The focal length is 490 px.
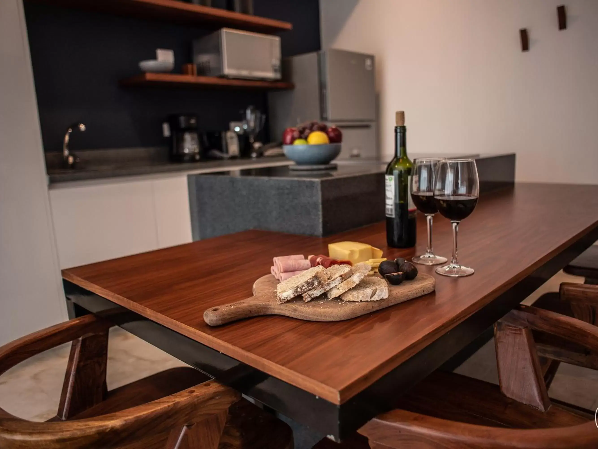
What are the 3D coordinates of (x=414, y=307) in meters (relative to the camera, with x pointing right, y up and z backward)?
(0.19, -0.14, -0.82)

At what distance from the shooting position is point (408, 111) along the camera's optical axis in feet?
15.0

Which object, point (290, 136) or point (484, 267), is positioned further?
point (290, 136)

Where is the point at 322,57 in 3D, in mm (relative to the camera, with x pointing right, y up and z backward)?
(198, 1386, -4045)

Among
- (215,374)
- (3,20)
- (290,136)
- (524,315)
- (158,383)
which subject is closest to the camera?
(215,374)

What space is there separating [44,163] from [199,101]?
73.3 inches

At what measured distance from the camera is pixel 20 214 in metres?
2.37

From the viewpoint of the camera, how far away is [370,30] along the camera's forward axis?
4720mm

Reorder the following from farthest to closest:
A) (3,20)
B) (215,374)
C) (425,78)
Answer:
(425,78)
(3,20)
(215,374)

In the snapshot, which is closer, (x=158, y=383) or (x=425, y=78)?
(x=158, y=383)

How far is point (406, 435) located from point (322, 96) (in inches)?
146

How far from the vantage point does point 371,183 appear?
1.67 m

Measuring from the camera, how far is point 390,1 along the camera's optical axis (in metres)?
4.52

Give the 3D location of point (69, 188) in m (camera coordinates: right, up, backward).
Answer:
(-1.20, 0.19, -2.56)

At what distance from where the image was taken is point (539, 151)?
3831 millimetres

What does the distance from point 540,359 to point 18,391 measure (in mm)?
2068

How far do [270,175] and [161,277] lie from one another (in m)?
0.70

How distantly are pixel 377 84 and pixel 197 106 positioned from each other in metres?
1.78

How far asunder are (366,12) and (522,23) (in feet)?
5.00

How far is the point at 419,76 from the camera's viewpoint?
14.5ft

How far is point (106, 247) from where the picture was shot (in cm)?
272

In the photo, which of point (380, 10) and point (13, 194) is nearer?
point (13, 194)

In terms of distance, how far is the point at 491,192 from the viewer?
233 centimetres
